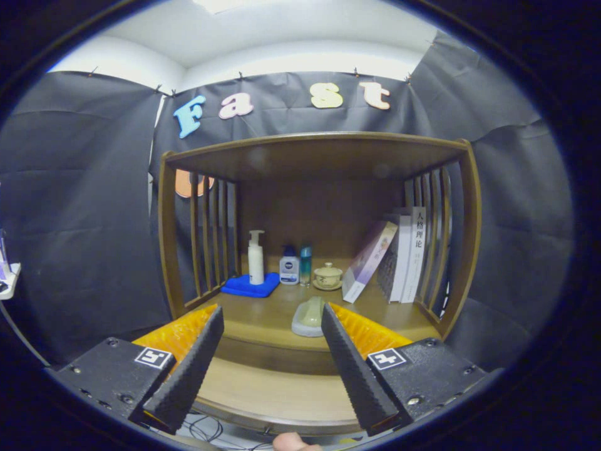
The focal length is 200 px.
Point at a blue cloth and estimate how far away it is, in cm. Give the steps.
Pixel: (236, 287)
Edges: (221, 288), (279, 284)
Size in the image = √((279 − 221)² + (288 − 284)²) = 58 px
Physical size ≈ 16.9 cm
Distance = focal length × physical size / size in the image = 200 × 16.9 / 58 = 58.3 cm
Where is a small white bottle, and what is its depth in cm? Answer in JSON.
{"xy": [256, 251], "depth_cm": 59.5}
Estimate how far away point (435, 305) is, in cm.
30.0
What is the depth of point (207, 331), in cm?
10.2
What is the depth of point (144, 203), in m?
1.02
